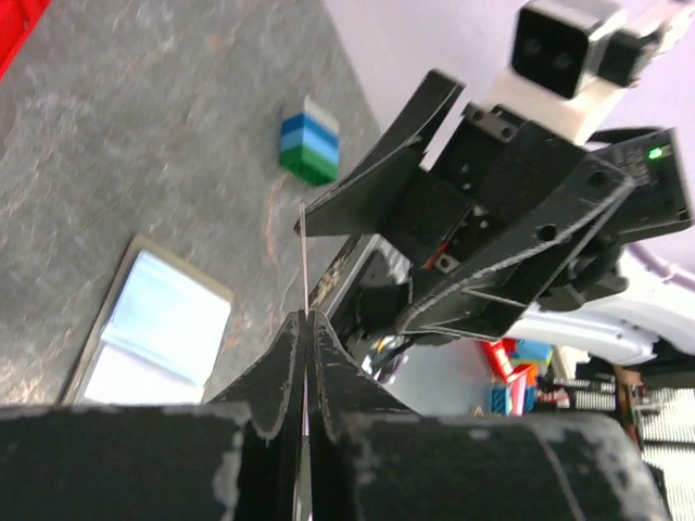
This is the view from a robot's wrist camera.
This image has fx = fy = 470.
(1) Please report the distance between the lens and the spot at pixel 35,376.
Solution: The camera is 27.0 cm from the spot at pixel 35,376.
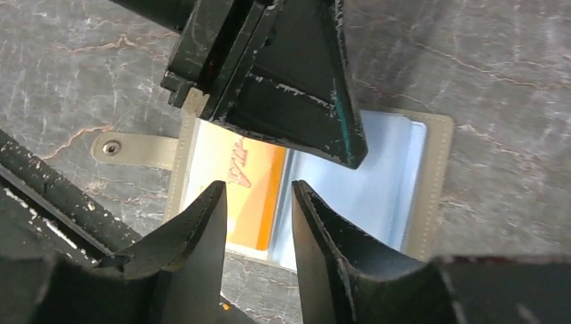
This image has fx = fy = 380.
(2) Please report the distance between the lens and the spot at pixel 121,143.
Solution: The camera is 26.2 cm from the spot at pixel 121,143.
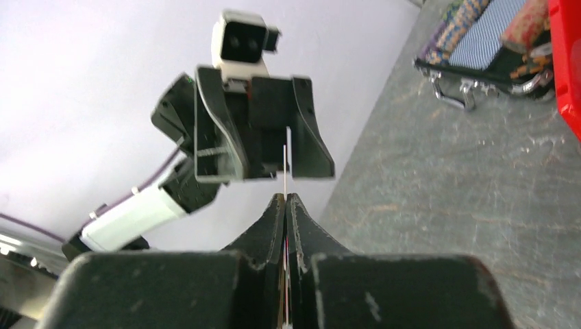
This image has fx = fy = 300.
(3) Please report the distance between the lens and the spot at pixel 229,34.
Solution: The camera is 27.4 cm from the spot at pixel 229,34.
